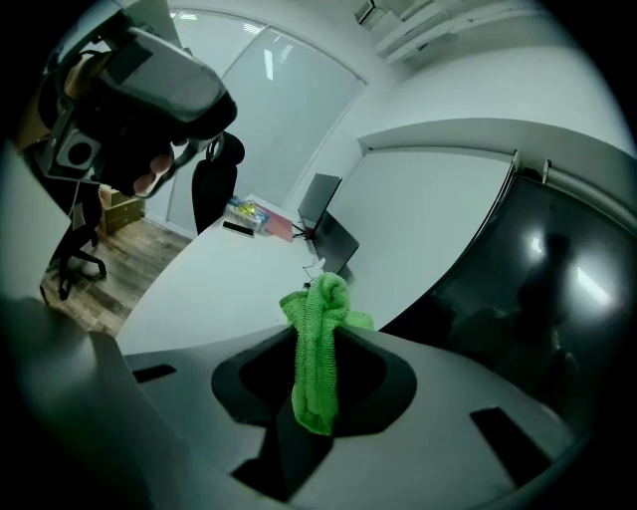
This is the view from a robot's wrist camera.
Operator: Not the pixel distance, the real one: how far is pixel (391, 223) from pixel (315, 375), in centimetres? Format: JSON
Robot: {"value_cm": 82.7}
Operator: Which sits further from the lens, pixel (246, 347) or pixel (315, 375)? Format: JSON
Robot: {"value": "pixel (315, 375)"}
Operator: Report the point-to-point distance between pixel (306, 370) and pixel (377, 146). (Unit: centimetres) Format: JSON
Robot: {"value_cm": 161.4}
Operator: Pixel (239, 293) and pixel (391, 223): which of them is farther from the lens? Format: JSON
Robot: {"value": "pixel (391, 223)"}
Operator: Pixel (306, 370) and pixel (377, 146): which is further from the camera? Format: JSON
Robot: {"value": "pixel (377, 146)"}
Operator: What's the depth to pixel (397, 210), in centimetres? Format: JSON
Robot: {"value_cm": 76.0}
